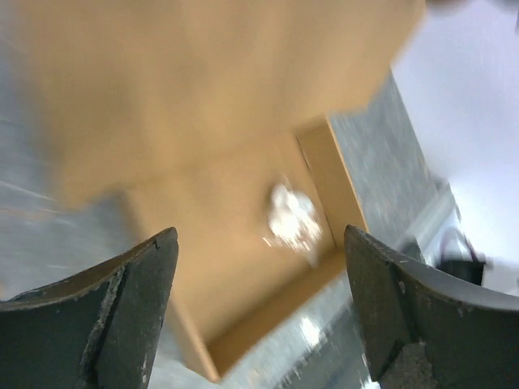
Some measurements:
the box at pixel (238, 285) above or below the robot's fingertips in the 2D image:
below
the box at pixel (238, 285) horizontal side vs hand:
left
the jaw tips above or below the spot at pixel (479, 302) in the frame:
above
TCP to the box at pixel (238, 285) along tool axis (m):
0.074
